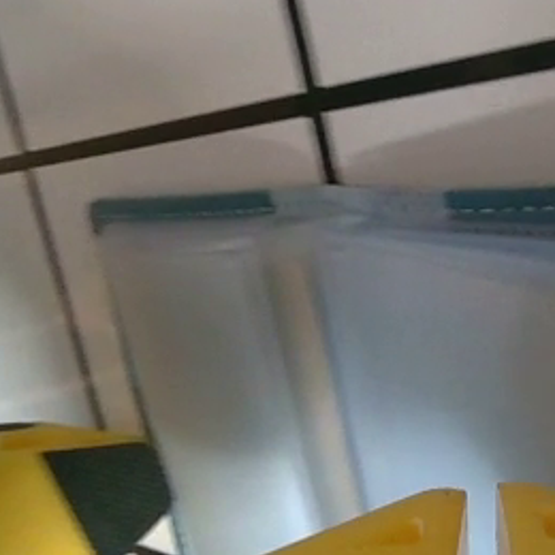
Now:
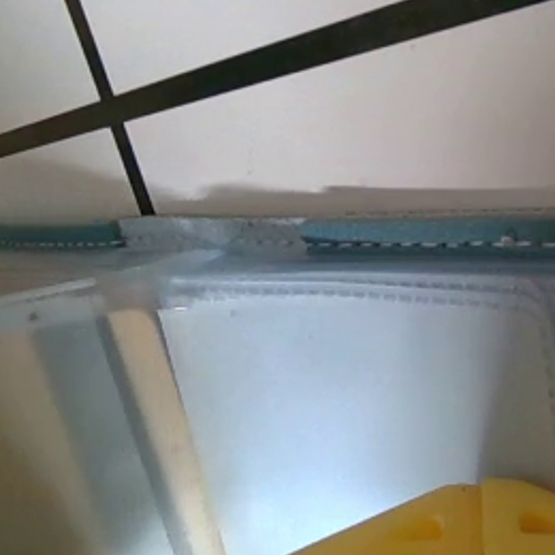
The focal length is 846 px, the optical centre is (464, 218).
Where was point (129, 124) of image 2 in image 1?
[327, 115]
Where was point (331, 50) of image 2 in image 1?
out of view
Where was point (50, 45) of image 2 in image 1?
[257, 38]
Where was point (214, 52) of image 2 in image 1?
[447, 51]
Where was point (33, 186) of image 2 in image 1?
[204, 171]
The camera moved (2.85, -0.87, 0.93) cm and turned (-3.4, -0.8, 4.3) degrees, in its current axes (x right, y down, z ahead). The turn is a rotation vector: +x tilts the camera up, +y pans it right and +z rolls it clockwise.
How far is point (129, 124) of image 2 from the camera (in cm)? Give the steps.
In image 1: (327, 115)
Lens distortion: small
Corrected for the turn = (327, 115) rotated by (3.4, 0.8, -4.3) degrees = (329, 74)
Disparity in x = 329 - 129 = 200 px
Pixels from centre = 329 - 464 = -135 px
Depth = (focal length * move right - pixels from centre * move ahead) / disparity = (846 * 2.85 - (-135) * 0.93) / 200 = (2411.1 - (-125.55)) / 200 = 2536.65 / 200 = 12.7 cm
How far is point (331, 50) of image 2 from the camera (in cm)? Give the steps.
In image 1: out of view, so can't triangulate
Depth: about 9.3 cm
